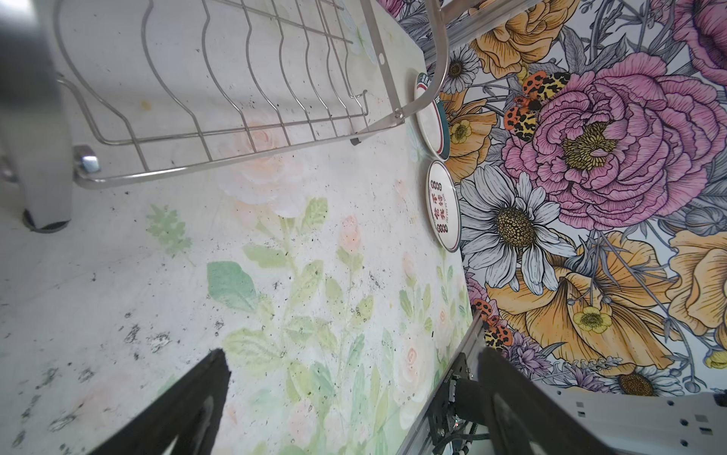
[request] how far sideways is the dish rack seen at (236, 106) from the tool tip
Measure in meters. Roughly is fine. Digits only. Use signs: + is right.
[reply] -0.11
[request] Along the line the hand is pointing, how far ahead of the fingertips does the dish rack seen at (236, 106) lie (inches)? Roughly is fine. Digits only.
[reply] 7
